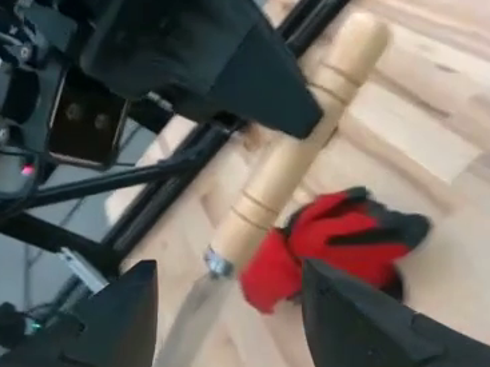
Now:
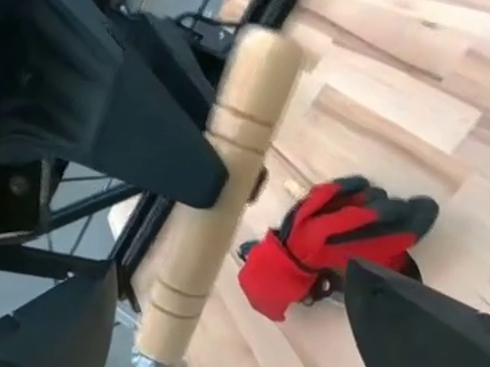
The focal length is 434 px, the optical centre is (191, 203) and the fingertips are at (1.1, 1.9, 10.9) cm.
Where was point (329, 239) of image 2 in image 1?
[329, 240]
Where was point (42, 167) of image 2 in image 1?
[122, 110]
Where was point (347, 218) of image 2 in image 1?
[349, 222]
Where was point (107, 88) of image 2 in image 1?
[240, 36]
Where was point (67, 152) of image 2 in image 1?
[190, 82]
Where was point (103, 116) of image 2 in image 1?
[230, 56]
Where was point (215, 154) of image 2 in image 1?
[313, 98]
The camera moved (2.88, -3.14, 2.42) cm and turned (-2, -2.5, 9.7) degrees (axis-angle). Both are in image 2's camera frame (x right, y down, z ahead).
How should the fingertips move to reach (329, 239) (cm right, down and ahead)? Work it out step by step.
In image 1: (329, 240)
Lens distortion: small
With the camera's turn undone = (329, 240) rotated by (2, 2.5, -9.7) degrees = (353, 200)
Parallax in y = 200 - 239 = -39 px
Pixels from centre = 200 - 203 = -3 px
Depth = (focal length × move down - pixels from centre × move ahead) / parallax = (434 × (-3.14) - (-3) × 2.42) / (-39) = (-1362.76 - (-7.26)) / (-39) = -1355.5 / (-39) = 34.8 cm
Right of the camera = (x - centre x) × depth / focal length = (329 - 191) × 34.8 / 434 = 11.1 cm
Down from the camera = (y - centre y) × depth / focal length = (239 - 203) × 34.8 / 434 = 2.9 cm
From the fingertips = (right, down, depth) - fingertips = (11.1, 2.9, 34.8) - (1.1, 1.9, 10.9) = (10.0, 1.0, 23.9) cm
Between the fingers? no
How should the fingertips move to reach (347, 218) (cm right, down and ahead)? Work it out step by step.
In image 1: (349, 222)
Lens distortion: small
With the camera's turn undone = (349, 222) rotated by (2, 2.5, -9.7) degrees = (370, 178)
Parallax in y = 178 - 218 = -40 px
Pixels from centre = 178 - 203 = -25 px
Depth = (focal length × move down - pixels from centre × move ahead) / parallax = (434 × (-3.14) - (-25) × 2.42) / (-40) = (-1362.76 - (-60.5)) / (-40) = -1302.26 / (-40) = 32.6 cm
Right of the camera = (x - centre x) × depth / focal length = (347 - 191) × 32.6 / 434 = 11.7 cm
Down from the camera = (y - centre y) × depth / focal length = (218 - 203) × 32.6 / 434 = 1.1 cm
From the fingertips = (right, down, depth) - fingertips = (11.7, 1.1, 32.6) - (1.1, 1.9, 10.9) = (10.6, -0.8, 21.7) cm
Between the fingers? no
